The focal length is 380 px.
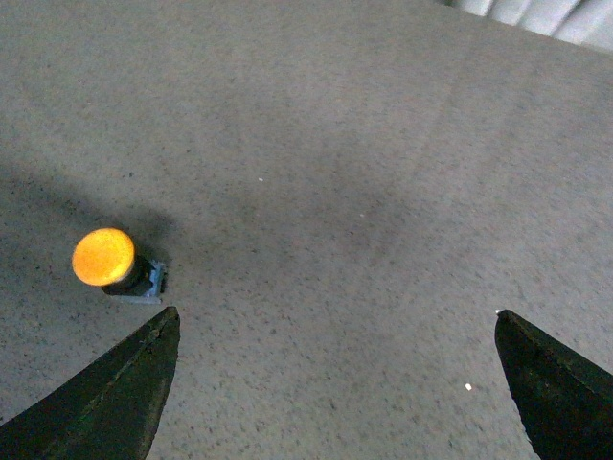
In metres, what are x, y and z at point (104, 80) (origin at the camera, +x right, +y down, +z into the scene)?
(-0.212, -0.162, 0.396)

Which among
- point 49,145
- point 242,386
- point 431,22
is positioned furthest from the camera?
point 431,22

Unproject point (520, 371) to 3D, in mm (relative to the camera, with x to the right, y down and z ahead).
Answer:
(50, 32, 89)

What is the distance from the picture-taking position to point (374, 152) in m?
0.366

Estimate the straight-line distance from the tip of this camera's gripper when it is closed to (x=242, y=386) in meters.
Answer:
0.207

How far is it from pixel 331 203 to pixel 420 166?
95mm

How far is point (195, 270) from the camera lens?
31.4 cm

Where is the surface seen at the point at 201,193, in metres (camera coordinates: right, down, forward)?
(-0.095, -0.037, 0.344)

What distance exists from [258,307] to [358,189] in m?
0.139

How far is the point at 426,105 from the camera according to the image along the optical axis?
0.392 meters

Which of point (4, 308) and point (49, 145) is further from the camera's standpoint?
point (49, 145)

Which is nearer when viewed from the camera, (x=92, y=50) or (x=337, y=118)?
(x=337, y=118)

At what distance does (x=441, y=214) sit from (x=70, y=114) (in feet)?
1.218

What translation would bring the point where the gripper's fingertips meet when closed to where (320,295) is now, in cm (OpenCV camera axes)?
(0.3, 2.7, 20.8)

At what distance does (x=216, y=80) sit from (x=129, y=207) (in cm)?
16.5

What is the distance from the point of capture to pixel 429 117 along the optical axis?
386mm

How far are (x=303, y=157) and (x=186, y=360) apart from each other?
204mm

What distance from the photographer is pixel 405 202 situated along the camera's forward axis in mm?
345

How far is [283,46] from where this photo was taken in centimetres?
42.3

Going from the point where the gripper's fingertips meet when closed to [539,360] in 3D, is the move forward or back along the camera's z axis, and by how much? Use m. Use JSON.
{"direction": "back", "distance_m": 0.018}

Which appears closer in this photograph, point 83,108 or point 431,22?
point 83,108

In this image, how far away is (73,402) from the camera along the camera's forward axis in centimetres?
6.5

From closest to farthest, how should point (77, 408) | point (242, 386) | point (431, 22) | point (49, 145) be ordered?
1. point (77, 408)
2. point (242, 386)
3. point (49, 145)
4. point (431, 22)

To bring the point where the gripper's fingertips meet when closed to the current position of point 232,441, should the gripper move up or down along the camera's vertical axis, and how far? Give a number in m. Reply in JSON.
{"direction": "down", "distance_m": 0.122}

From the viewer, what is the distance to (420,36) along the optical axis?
435 mm

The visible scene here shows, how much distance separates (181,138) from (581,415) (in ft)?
1.200

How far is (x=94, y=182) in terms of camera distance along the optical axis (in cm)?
34.5
